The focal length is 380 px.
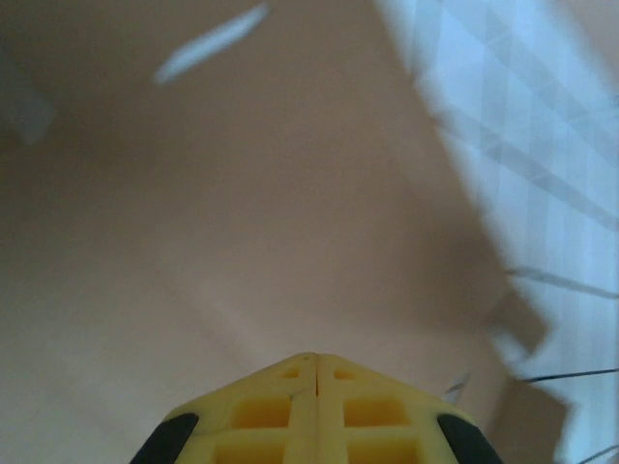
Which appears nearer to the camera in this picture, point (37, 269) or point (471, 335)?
point (37, 269)

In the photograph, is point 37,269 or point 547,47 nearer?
point 37,269

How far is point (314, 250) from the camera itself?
210 mm

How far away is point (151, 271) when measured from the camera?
15.8cm

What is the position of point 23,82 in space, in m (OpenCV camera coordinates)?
(-0.100, -0.053, 0.133)

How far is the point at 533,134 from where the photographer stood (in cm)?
38.8

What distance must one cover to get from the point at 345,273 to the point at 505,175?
0.22 metres

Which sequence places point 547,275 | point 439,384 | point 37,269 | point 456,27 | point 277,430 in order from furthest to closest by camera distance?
point 547,275, point 456,27, point 439,384, point 37,269, point 277,430

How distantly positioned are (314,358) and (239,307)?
100mm

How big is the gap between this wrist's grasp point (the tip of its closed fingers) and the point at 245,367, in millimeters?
99

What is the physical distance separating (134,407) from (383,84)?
8.91 inches

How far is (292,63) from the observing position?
204mm

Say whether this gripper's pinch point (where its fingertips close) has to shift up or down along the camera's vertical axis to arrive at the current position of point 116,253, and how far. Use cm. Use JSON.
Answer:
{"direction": "up", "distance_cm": 2.6}

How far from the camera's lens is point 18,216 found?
0.13 metres

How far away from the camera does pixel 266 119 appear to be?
19.3 cm

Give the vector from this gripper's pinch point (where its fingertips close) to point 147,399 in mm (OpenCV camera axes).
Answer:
(-67, 34, 61)

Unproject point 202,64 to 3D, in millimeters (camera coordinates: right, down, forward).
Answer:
(-48, -77, 173)

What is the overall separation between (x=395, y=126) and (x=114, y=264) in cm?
19.0

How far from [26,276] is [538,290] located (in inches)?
16.53

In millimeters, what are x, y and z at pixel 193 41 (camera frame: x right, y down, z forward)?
(-51, -87, 171)

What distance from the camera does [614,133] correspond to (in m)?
0.56

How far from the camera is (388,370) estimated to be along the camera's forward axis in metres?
0.24

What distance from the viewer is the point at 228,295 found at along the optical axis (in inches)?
7.02

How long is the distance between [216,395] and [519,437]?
34.8 cm

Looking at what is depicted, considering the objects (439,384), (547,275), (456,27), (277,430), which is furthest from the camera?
(547,275)

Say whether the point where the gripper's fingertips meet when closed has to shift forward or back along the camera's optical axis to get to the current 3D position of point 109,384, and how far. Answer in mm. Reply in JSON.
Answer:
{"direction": "forward", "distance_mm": 53}

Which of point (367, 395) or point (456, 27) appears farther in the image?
point (456, 27)
